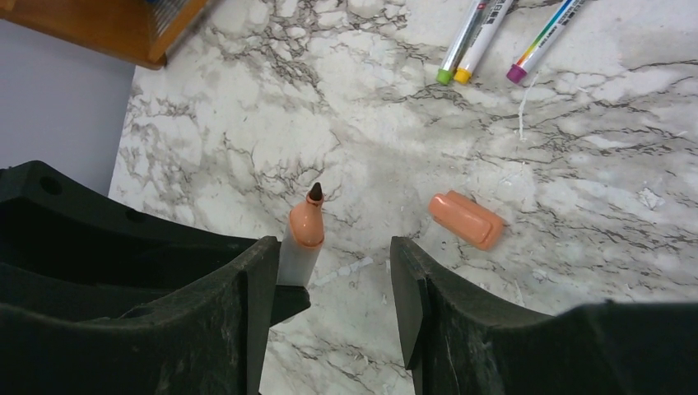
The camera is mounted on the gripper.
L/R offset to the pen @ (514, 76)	10.8cm right.
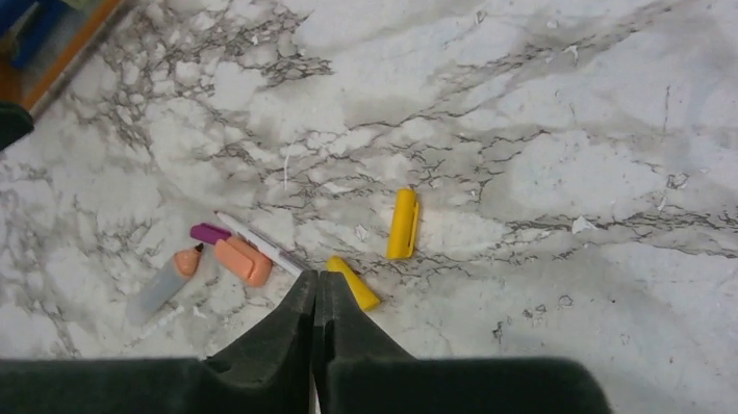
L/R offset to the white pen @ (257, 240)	5.1cm left.
